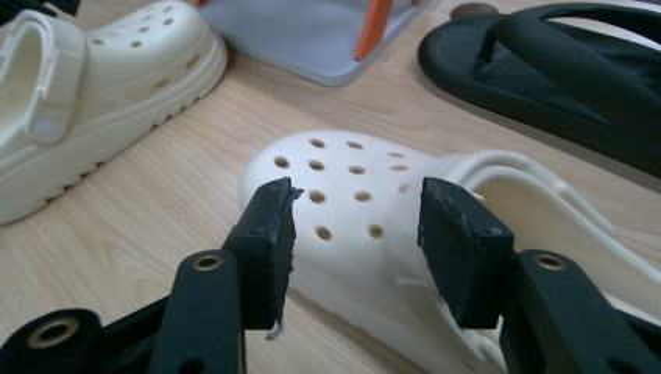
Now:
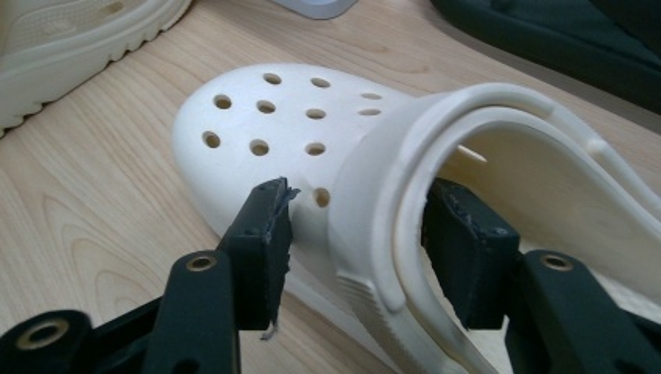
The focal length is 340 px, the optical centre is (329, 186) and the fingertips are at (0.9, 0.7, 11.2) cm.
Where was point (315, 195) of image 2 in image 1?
[369, 230]
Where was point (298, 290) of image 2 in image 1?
[344, 310]
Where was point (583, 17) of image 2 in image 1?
[542, 85]
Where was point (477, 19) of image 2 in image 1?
[463, 86]
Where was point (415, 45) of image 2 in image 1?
[414, 107]
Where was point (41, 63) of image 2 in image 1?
[101, 130]
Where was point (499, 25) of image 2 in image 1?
[481, 91]
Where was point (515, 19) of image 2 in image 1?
[492, 87]
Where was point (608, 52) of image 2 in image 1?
[565, 112]
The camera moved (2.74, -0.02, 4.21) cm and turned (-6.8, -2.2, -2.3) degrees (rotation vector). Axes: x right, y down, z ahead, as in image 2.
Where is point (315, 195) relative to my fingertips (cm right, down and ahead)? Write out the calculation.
Match in image 1: (369, 230)
Lens distortion: small
Without the rotation = (369, 230) rotated by (6.8, 2.2, 2.3) degrees = (381, 191)
Disparity in x = 381 - 315 = 66 px
Pixels from centre = 381 - 329 = 52 px
Depth = (focal length × move right - pixels from centre × move ahead) / disparity = (340 × 2.74 - 52 × 4.21) / 66 = (931.6 - 218.92) / 66 = 712.68 / 66 = 10.8 cm
Right of the camera = (x - centre x) × depth / focal length = (315 - 329) × 10.8 / 340 = -0.4 cm
Down from the camera = (y - centre y) × depth / focal length = (195 - 186) × 10.8 / 340 = 0.3 cm
Offset = (right, down, depth) - fingertips = (-0.4, 0.3, 10.8) - (0.9, 0.7, 11.2) = (-1.3, -0.4, -0.4) cm
Is that point where the fingertips would close? yes
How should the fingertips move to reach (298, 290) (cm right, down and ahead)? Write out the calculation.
Match in image 1: (344, 310)
Lens distortion: small
Without the rotation = (344, 310) rotated by (6.8, 2.2, 2.3) degrees = (352, 267)
Disparity in x = 352 - 298 = 54 px
Pixels from centre = 352 - 329 = 23 px
Depth = (focal length × move right - pixels from centre × move ahead) / disparity = (340 × 2.74 - 23 × 4.21) / 54 = (931.6 - 96.83) / 54 = 834.77 / 54 = 15.5 cm
Right of the camera = (x - centre x) × depth / focal length = (298 - 329) × 15.5 / 340 = -1.4 cm
Down from the camera = (y - centre y) × depth / focal length = (290 - 186) × 15.5 / 340 = 4.7 cm
Offset = (right, down, depth) - fingertips = (-1.4, 4.7, 15.5) - (0.9, 0.7, 11.2) = (-2.3, 4.0, 4.3) cm
Is that point where the fingertips would close? no
